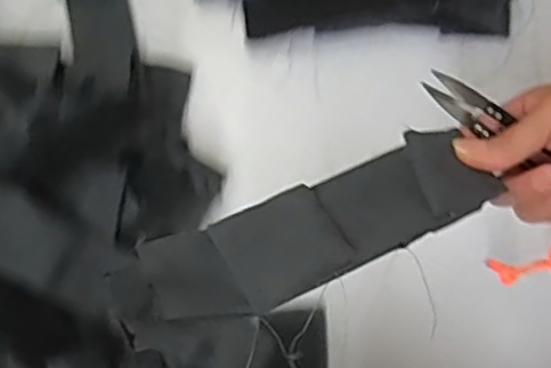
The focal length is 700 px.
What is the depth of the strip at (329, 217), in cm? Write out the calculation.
Edges: (117, 315), (469, 168)
Physical size ≈ 17.5 cm
Apparent size = √((469 − 117)² + (315 − 168)²) = 381 px
Distance from the camera = focal length × physical size ÷ apparent size = 700 × 17.5 ÷ 381 = 32.2 cm
